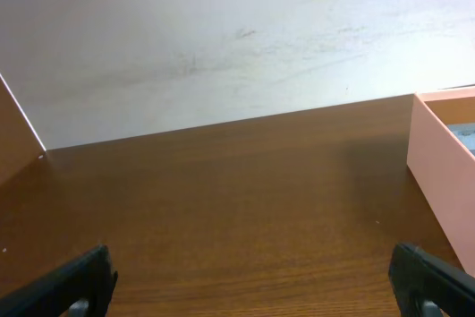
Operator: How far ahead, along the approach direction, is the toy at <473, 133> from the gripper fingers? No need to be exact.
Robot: 21 cm
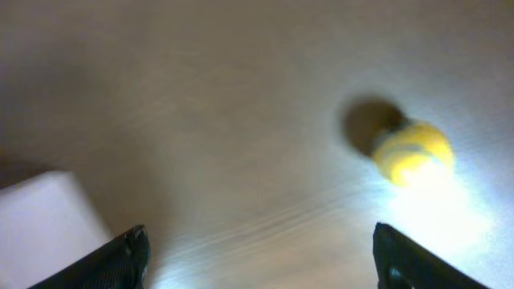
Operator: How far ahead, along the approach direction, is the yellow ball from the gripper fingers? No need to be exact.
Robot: 11 cm
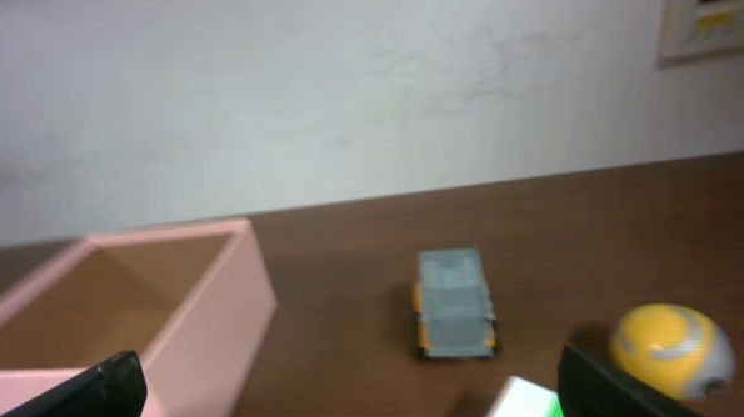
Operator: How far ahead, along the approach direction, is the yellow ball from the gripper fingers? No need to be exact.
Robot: 12 cm
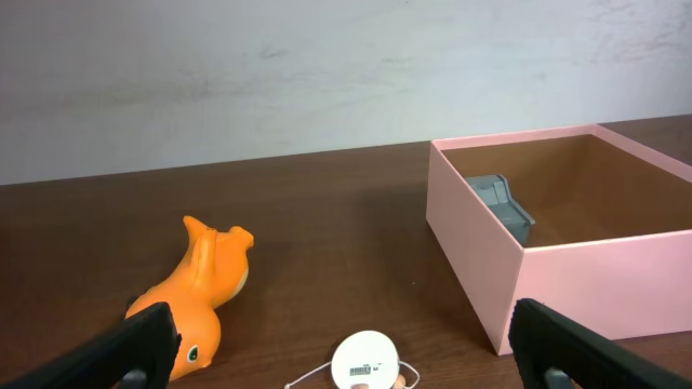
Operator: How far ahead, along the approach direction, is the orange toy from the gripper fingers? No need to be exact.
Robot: 15 cm
